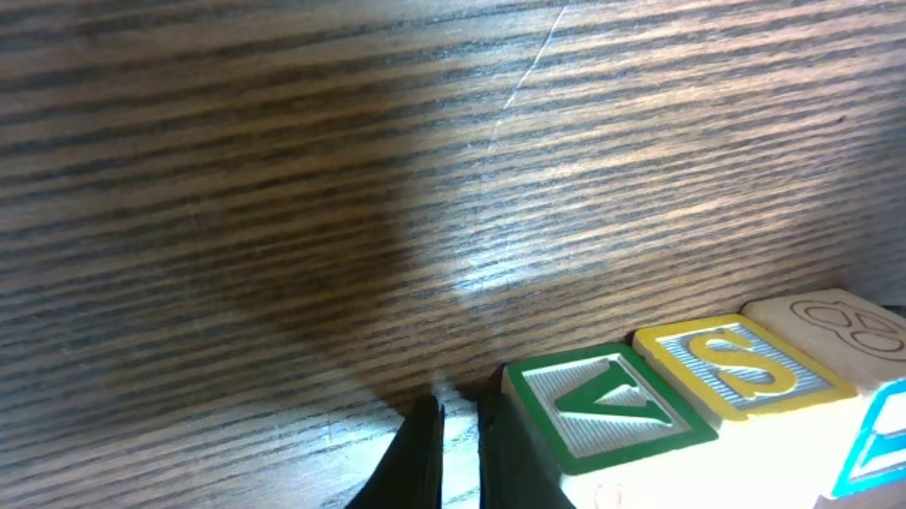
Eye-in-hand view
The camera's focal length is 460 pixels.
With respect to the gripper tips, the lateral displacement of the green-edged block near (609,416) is 29 mm to the right.
